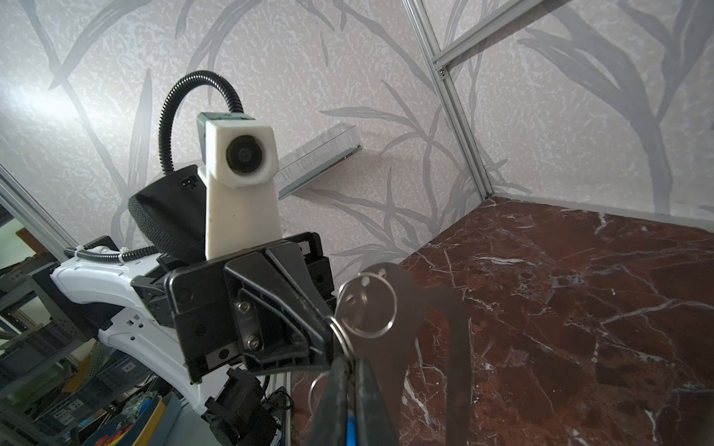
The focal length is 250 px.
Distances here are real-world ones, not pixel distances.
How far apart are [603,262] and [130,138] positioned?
0.98m

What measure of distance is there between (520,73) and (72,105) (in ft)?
3.20

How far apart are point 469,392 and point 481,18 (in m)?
0.66

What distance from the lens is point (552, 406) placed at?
29.7 centimetres

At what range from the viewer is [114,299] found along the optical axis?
0.956ft

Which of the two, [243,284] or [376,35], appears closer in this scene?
[243,284]

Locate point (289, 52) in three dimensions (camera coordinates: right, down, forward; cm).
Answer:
(-14.5, -40.5, 63.0)

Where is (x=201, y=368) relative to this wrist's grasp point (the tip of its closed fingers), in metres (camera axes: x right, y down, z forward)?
(-0.086, 0.030, 0.055)

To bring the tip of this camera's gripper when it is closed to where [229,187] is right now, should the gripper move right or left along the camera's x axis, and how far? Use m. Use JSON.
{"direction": "left", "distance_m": 0.067}

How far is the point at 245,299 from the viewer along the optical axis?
13.8 cm

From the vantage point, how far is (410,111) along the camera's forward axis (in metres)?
0.72

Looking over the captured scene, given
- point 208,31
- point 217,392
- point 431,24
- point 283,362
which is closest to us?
point 283,362

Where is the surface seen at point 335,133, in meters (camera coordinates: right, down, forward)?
(-0.032, -0.232, 0.682)

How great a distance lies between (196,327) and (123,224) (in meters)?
0.68

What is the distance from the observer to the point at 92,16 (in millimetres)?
537

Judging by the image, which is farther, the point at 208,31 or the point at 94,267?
the point at 208,31

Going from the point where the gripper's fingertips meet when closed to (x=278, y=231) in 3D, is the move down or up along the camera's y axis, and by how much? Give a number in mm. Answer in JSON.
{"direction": "up", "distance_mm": 46}

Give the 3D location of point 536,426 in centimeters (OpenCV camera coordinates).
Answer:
(21.8, 21.8, 29.0)

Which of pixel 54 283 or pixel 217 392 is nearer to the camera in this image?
pixel 54 283

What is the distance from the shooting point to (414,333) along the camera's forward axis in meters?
0.11

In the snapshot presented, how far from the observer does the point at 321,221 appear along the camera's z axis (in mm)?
733

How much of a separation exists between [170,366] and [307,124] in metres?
0.56

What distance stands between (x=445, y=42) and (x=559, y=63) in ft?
0.94

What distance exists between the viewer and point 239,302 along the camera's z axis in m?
0.14

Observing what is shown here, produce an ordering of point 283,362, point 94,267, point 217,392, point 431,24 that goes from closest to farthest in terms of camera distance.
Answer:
1. point 283,362
2. point 94,267
3. point 217,392
4. point 431,24

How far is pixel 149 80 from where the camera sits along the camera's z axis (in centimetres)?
58.1

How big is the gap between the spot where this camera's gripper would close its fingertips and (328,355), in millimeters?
10
